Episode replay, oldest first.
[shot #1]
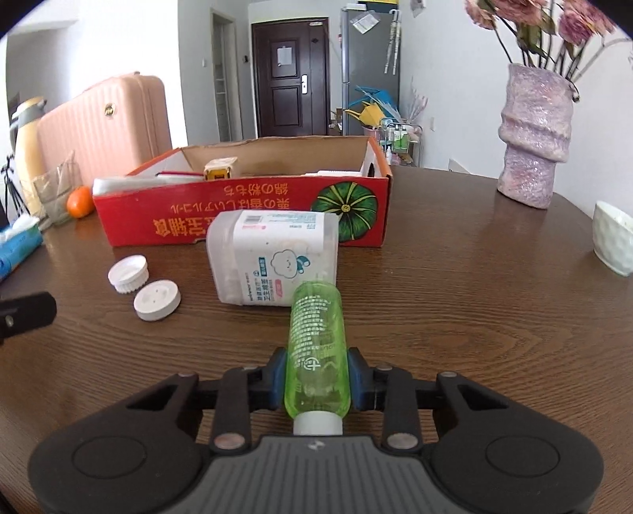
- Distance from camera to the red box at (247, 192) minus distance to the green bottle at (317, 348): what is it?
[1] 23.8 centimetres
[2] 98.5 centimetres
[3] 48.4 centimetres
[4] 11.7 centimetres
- [4] 11.7 centimetres
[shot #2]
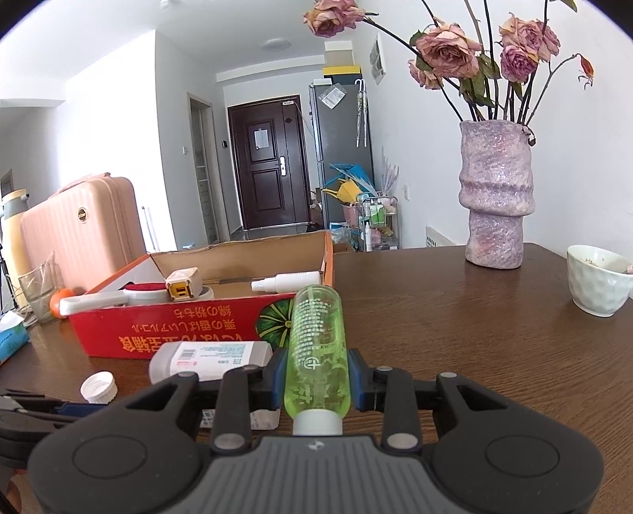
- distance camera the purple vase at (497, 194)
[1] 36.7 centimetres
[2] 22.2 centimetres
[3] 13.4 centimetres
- [1] 36.7 centimetres
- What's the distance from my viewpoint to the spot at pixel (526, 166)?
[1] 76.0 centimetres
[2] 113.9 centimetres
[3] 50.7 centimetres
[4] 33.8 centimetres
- [4] 33.8 centimetres
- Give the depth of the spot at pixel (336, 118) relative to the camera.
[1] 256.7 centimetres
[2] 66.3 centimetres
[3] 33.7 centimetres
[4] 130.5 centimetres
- [1] 256.7 centimetres
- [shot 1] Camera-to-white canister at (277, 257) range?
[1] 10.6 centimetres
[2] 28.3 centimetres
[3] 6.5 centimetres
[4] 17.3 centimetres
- [4] 17.3 centimetres
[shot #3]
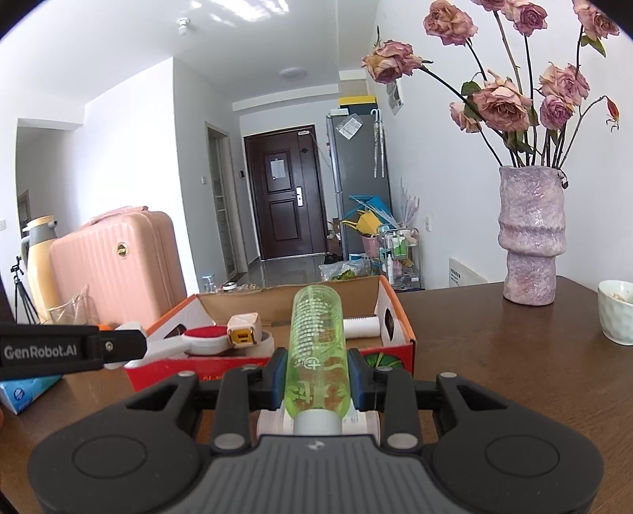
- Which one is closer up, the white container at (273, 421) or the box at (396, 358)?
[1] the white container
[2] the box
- [1] the white container
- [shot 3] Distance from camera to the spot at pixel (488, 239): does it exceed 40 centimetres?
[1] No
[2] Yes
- [2] Yes
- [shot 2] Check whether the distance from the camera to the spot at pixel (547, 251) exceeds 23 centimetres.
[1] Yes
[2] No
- [1] Yes
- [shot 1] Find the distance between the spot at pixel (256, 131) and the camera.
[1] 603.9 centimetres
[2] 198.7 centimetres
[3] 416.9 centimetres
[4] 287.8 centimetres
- [3] 416.9 centimetres
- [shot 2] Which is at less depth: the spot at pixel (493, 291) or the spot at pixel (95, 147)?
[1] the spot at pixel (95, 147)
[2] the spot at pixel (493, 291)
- [2] the spot at pixel (493, 291)
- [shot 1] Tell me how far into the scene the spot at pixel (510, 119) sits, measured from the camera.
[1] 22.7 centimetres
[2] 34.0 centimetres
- [2] 34.0 centimetres
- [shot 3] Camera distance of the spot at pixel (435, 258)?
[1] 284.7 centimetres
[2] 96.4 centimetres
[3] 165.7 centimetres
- [3] 165.7 centimetres
